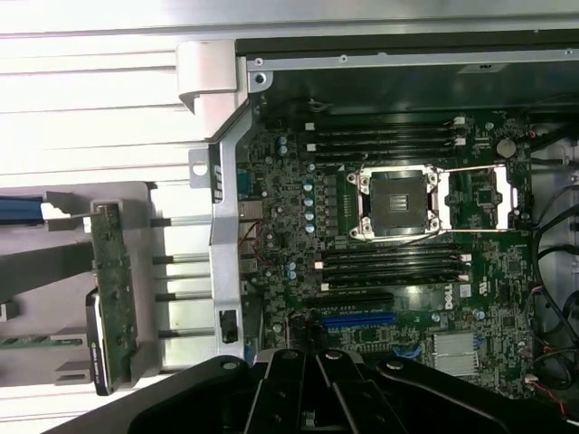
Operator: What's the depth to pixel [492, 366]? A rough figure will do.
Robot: 37 cm
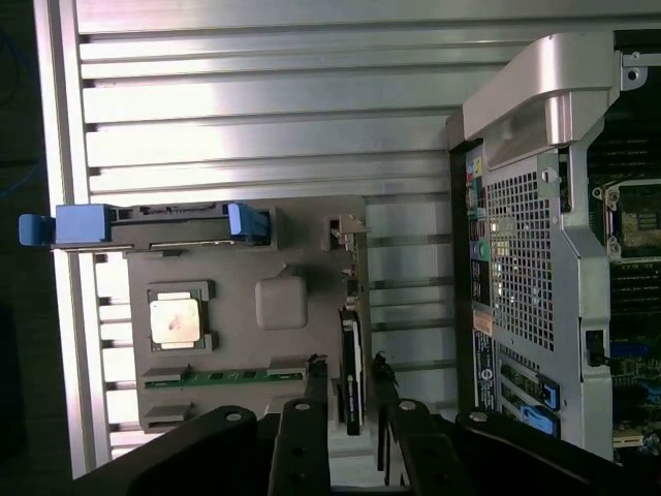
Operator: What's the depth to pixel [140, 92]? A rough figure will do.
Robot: 37 cm
